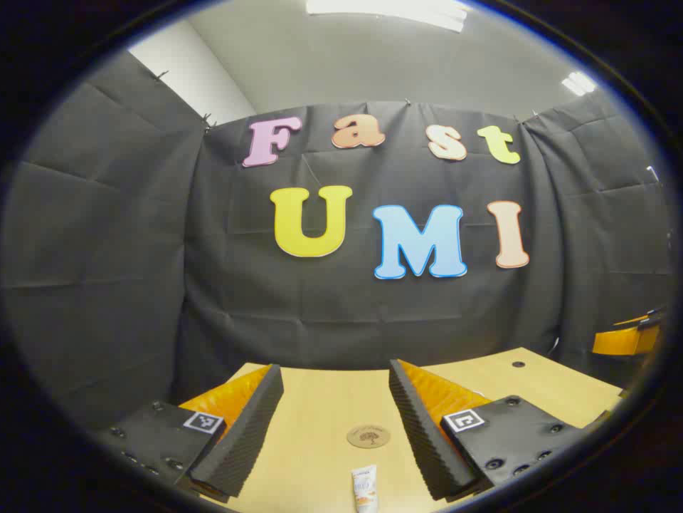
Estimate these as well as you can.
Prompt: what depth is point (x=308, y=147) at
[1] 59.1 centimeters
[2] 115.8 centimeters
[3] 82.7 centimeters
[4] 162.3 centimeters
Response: 2

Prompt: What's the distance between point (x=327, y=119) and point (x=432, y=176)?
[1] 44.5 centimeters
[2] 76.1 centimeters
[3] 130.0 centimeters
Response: 2

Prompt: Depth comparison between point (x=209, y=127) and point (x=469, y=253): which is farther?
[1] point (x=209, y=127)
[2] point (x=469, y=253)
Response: 1

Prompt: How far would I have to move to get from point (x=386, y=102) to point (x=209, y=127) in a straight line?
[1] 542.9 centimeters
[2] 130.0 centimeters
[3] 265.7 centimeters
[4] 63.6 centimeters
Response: 2

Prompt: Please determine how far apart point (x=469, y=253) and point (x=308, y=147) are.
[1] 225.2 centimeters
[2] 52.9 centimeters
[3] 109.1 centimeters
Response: 3

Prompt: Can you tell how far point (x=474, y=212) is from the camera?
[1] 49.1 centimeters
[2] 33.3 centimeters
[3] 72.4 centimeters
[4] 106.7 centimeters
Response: 4

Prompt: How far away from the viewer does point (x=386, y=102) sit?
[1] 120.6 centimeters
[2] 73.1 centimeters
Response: 1

